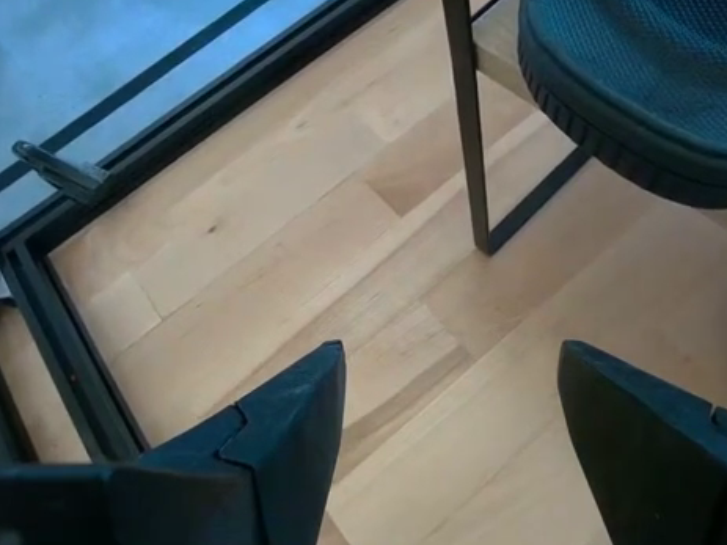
Comparing how far the surface at (453, 329) and the shelf at (463, 117) are from the camera, the nearer is the shelf at (463, 117).
Comparing how far the green slides at (704, 84) and the surface at (217, 51) are from the camera, the nearer is the green slides at (704, 84).
Comparing how far the surface at (550, 340) and the surface at (423, 214) are from the camera, the nearer is the surface at (550, 340).
Comparing how far the surface at (333, 153) and the surface at (619, 300) are from the camera, the nearer is the surface at (619, 300).
Measured point to point, the green slides at (704, 84) and the shelf at (463, 117) are 8.7 centimetres apart.
The direct distance between the surface at (423, 214) and the surface at (217, 51) works out to 154.8 centimetres.
Straight-line distance, the surface at (333, 153) to the surface at (453, 329): 14.0 centimetres.
